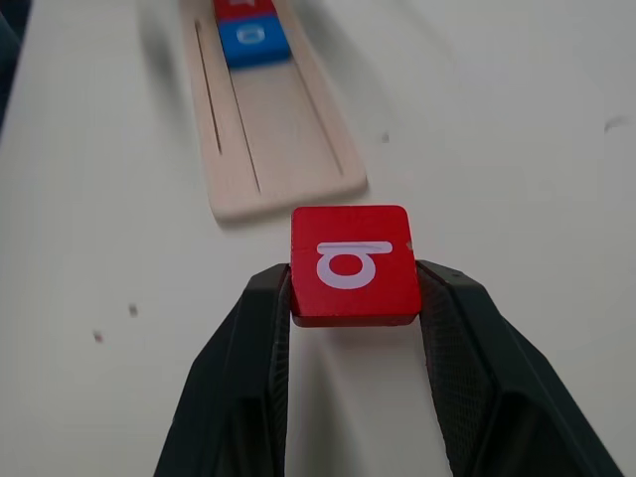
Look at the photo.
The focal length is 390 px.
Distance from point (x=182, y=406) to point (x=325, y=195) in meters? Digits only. 0.104
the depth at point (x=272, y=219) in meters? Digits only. 0.153
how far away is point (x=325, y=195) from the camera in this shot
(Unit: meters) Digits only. 0.152
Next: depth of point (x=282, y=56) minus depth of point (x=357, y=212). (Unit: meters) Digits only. 0.088
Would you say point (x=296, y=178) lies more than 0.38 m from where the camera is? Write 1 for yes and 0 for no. 0
